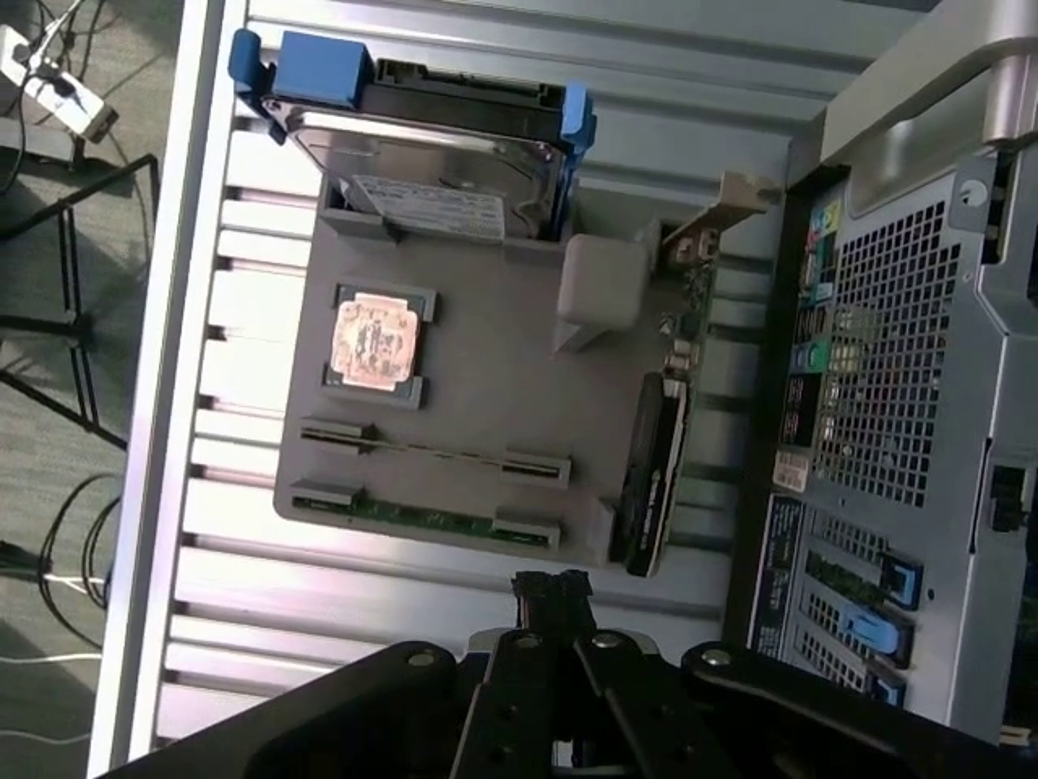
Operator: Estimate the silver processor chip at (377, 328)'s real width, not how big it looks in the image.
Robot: 45 mm
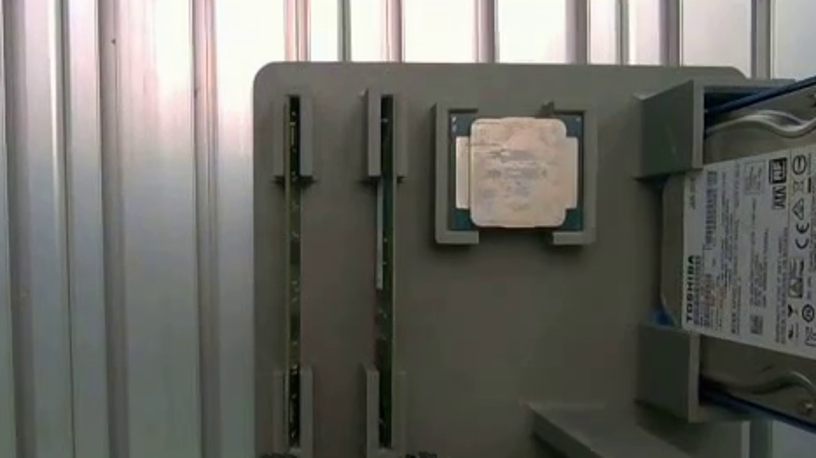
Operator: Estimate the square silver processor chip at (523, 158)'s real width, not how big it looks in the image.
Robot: 43 mm
